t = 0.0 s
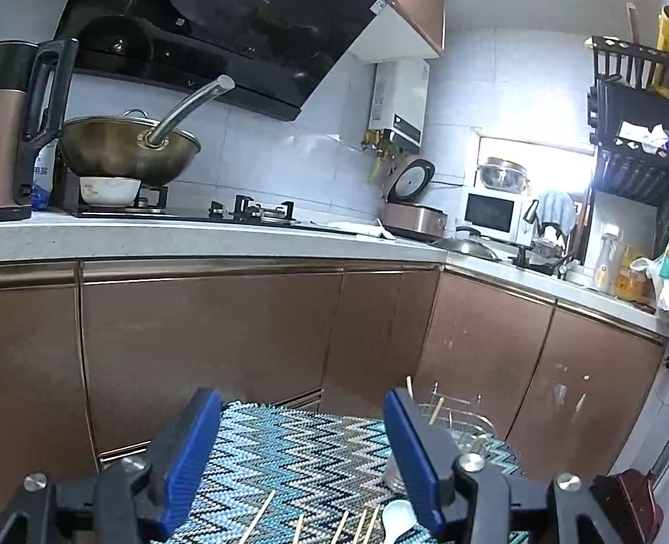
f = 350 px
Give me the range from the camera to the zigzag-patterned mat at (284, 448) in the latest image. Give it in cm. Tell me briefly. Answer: Close to 53.1cm.
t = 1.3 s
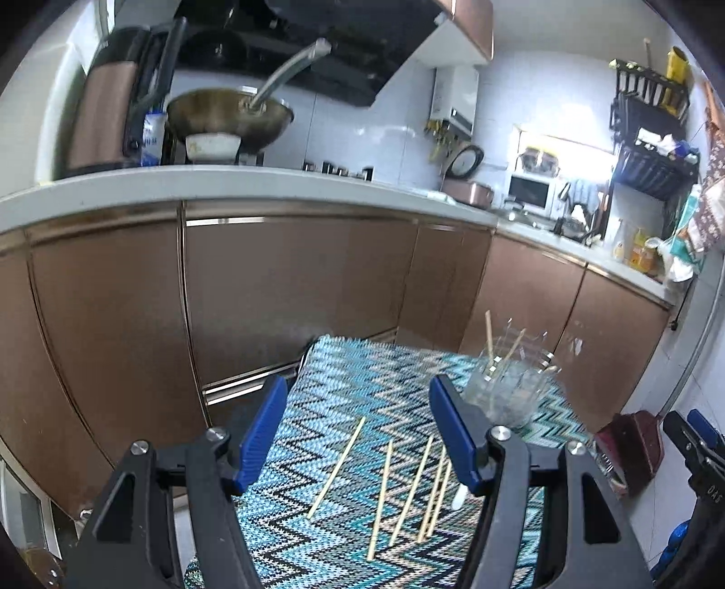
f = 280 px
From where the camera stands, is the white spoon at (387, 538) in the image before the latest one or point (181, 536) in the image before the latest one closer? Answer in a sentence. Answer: Point (181, 536) in the image before the latest one is closer to the camera.
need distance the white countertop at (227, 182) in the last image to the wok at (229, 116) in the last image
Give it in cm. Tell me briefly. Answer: About 22.6cm, straight-line.
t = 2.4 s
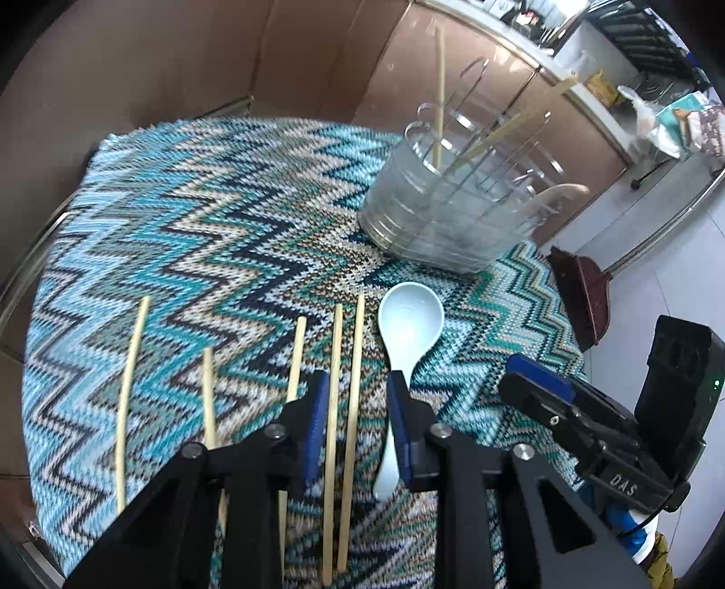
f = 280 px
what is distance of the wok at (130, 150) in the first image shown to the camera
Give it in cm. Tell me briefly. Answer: 52.3cm from the camera.
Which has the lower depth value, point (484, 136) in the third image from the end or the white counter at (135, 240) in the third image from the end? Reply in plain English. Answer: The white counter at (135, 240) in the third image from the end.
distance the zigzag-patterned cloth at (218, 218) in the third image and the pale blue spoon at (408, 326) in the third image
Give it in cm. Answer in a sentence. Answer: It comes to 16.7cm.
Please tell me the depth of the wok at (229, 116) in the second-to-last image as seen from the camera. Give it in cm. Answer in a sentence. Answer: The wok at (229, 116) in the second-to-last image sits about 41.4cm away.
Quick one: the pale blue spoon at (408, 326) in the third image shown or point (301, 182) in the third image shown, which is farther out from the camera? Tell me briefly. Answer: Farther: point (301, 182) in the third image shown
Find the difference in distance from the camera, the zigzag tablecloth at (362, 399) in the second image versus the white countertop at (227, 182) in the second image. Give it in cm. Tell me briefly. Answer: Looks like 11.6cm.
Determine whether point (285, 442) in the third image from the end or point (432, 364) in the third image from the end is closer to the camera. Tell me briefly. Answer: Point (285, 442) in the third image from the end.
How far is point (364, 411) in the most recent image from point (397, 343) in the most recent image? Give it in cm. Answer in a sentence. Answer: The distance is about 5.1cm.
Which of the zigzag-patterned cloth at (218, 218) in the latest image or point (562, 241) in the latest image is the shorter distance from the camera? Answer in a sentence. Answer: I'd say the zigzag-patterned cloth at (218, 218) in the latest image.
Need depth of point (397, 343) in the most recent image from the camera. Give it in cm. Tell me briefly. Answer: 18.7cm from the camera.
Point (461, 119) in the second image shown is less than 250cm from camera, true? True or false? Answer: True.
